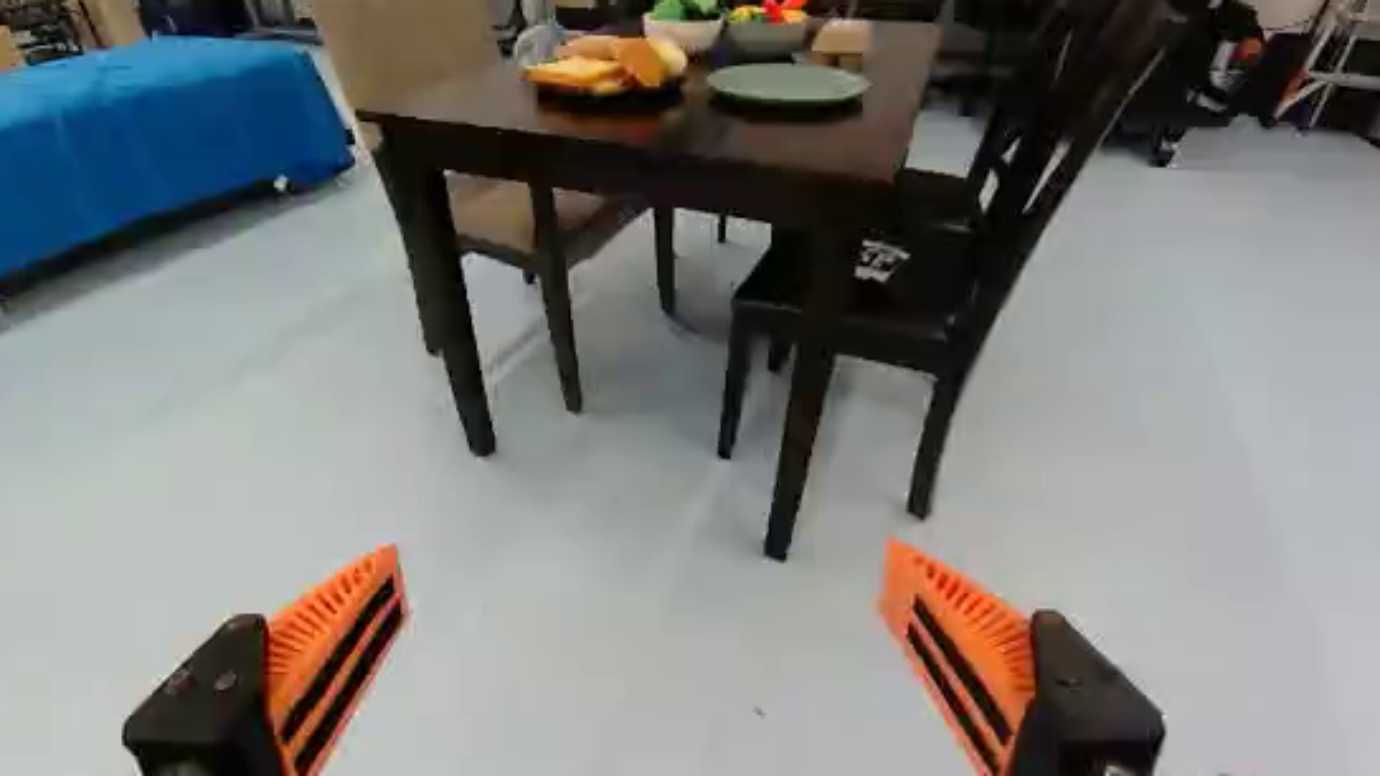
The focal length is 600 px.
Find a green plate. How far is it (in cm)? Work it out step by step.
Pixel: (752, 84)
Edge pixels: (711, 86), (866, 86)
Span in the image = 866 - 711 = 155 px
Real span ≈ 24.5 cm
Distance from the camera = focal length × real span / span in the image = 600 × 24.5 / 155 = 94.8 cm
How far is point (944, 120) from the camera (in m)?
3.275
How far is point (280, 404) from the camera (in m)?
1.485
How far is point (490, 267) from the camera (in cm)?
198.0
